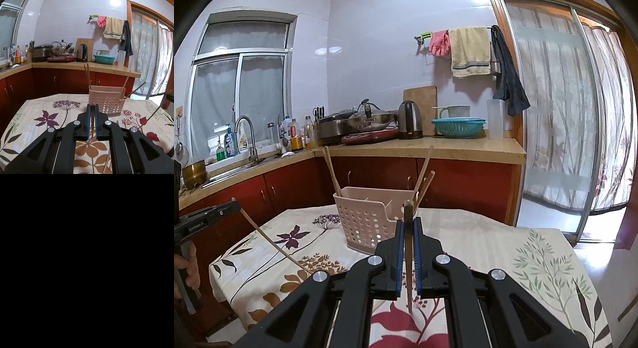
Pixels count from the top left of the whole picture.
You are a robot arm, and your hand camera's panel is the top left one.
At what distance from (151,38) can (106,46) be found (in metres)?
1.015

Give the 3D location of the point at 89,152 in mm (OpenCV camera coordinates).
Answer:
(4, 222, 216)

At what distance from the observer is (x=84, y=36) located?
109.2 centimetres

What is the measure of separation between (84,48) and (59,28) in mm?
713

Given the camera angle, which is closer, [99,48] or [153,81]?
[99,48]

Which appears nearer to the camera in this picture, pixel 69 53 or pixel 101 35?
pixel 69 53

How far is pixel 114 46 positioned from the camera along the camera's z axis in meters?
1.083

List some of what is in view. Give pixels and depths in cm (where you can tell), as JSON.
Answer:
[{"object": "chopstick", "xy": [92, 124]}, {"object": "red-fronted kitchen counter", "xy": [106, 68], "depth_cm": 67.9}, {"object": "kettle", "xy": [82, 53], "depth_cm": 92.1}, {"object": "floral tablecloth", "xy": [32, 120], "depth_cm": 31.4}]

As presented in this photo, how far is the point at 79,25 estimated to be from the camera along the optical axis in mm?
1025

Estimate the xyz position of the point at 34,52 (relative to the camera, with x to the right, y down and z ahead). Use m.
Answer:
(-0.686, -0.447, 0.850)

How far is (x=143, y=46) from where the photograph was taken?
1.130 metres

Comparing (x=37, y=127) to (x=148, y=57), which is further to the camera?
(x=148, y=57)

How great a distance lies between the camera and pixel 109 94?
344mm

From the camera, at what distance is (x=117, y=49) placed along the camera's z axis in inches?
43.06

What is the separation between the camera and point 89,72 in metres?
0.713

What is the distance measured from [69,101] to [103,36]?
1.003 metres

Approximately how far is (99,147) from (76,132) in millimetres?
246

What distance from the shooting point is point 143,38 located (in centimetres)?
107.8
